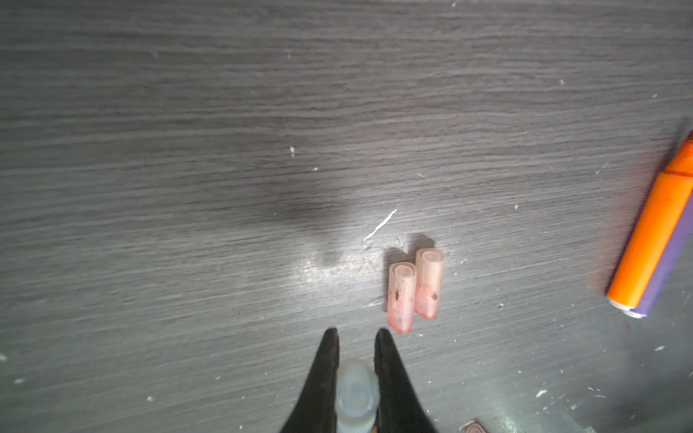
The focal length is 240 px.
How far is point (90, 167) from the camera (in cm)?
9.4
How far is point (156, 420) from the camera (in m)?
0.144
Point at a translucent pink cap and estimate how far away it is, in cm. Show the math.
Position in the image: (429, 256)
Endpoints: (422, 317), (431, 248)
Apparent span = √((431 - 422)² + (317 - 248)²) = 70 px
True span ≈ 3.7 cm
Depth = focal length · true span / apparent span = 240 · 3.7 / 70 = 12.7 cm
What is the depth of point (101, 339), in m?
0.119
